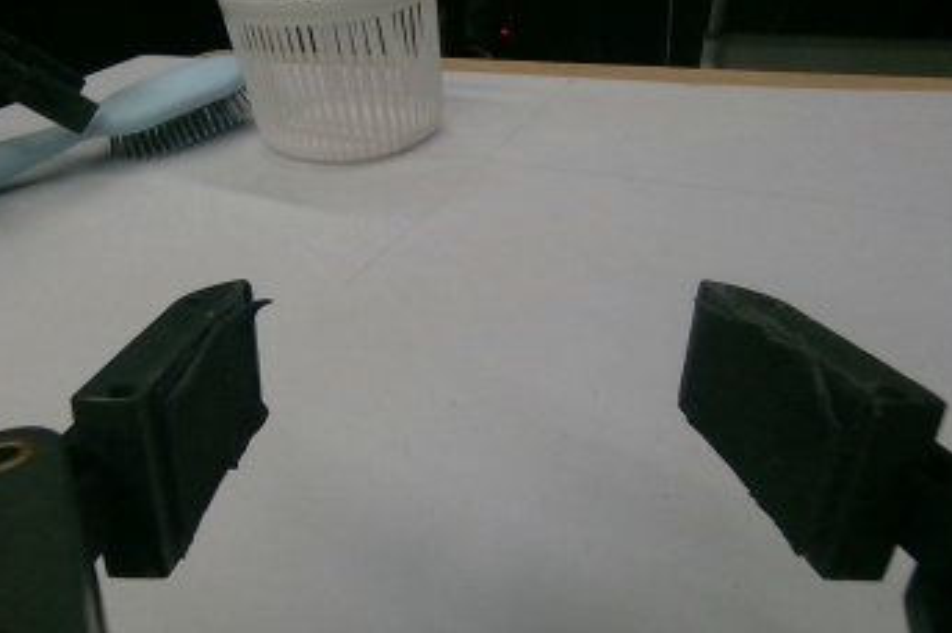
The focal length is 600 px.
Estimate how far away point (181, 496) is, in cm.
7.2
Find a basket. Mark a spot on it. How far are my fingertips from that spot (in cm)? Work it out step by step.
Where the fingertips would meet: at (469, 335), depth ≈ 11.2 cm
Basket: at (330, 29), depth ≈ 30.9 cm
Ahead = object depth - fingertip depth = 30.9 - 11.2 = 19.7 cm
Right of the fingertips ≈ -5.6 cm
Down from the fingertips ≈ -14.7 cm
Total distance = √(ahead² + right² + down²) = √(19.7² + (-5.6)² + (-14.7)²) = 25.2 cm
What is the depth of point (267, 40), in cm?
32.4
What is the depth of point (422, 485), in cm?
17.3
